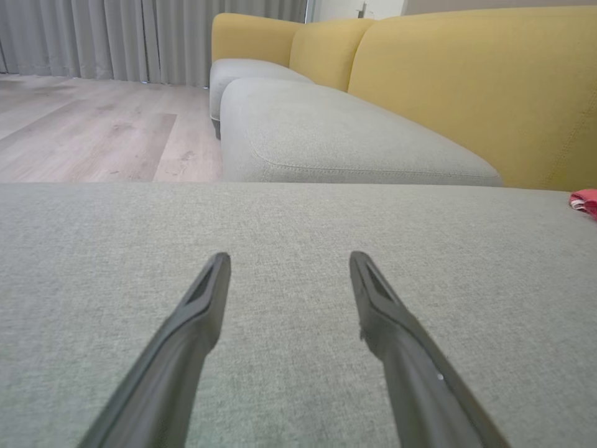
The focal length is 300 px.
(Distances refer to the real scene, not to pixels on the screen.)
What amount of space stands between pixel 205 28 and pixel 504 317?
3573 millimetres

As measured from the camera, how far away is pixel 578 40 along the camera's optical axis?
0.571 meters

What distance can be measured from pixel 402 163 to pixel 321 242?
0.414m

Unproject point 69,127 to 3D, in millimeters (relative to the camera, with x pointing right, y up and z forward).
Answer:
(-1186, 502, 1527)

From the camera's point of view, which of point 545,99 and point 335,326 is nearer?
point 335,326

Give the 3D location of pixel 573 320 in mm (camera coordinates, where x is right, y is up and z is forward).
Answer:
(165, -58, 179)

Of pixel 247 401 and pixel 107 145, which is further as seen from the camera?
pixel 107 145

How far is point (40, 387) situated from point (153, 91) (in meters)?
3.077

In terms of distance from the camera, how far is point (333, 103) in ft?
2.903

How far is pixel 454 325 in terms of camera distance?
0.164 metres

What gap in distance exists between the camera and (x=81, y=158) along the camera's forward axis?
1211mm

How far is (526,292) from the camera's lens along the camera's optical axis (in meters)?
0.197

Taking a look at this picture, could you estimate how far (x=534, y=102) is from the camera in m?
0.640

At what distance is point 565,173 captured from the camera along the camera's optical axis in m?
0.618

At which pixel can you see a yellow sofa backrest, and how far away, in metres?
(511,88), 0.689 metres

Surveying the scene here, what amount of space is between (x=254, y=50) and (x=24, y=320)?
2.714m

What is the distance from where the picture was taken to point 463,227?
0.268 metres

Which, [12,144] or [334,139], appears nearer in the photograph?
[334,139]
